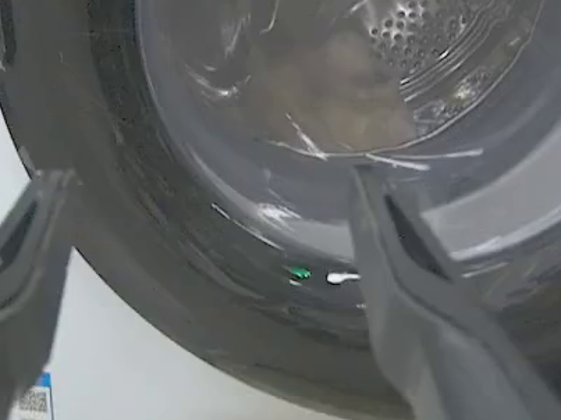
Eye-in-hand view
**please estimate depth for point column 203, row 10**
Somewhere near 46.7 centimetres.

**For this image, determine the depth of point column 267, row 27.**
48.2 centimetres or so.

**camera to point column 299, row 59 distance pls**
49.6 centimetres from the camera.

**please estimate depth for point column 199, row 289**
50.1 centimetres.

